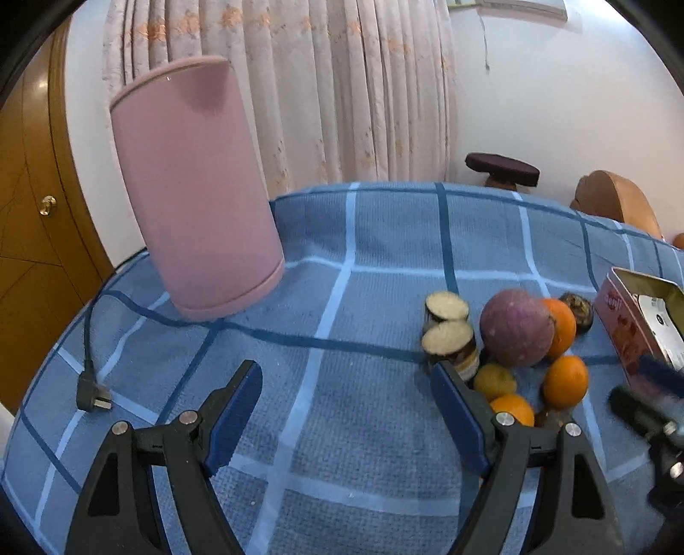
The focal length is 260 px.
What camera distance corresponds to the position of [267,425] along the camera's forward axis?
0.14m

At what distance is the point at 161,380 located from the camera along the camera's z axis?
0.555ft

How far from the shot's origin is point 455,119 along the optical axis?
1.82 meters

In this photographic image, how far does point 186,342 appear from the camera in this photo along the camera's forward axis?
20.2 cm

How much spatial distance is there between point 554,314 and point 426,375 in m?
0.10

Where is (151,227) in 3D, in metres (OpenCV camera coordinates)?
(-0.159, -0.055, 0.170)

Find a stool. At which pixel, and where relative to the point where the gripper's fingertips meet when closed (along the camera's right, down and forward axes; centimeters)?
[502,168], offset (114.5, -94.1, 135.9)

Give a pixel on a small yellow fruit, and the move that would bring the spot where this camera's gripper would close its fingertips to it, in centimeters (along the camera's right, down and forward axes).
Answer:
(495, 381), offset (9.0, 1.7, 0.1)

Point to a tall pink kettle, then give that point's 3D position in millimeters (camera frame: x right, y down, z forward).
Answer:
(193, 188), at (-113, -80, 162)

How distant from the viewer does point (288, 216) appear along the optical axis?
308mm

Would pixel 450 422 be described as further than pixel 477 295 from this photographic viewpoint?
No

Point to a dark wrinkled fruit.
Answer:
[578,308]

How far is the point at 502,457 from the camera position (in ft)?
0.17

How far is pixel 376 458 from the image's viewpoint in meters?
0.12

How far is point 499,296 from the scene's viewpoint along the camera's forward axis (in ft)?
0.45

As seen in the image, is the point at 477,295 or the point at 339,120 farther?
the point at 339,120

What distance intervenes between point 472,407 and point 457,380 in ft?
0.06

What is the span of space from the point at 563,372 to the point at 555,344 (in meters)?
0.03

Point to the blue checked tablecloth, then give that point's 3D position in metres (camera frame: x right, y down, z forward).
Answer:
(364, 239), at (0.022, -0.060, 0.284)

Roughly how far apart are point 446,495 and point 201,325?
23.4 centimetres

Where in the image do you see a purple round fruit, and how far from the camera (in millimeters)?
(516,326), 120 millimeters

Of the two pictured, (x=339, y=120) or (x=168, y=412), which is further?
(x=339, y=120)

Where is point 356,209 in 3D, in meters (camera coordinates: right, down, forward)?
(0.014, -0.095, 0.284)
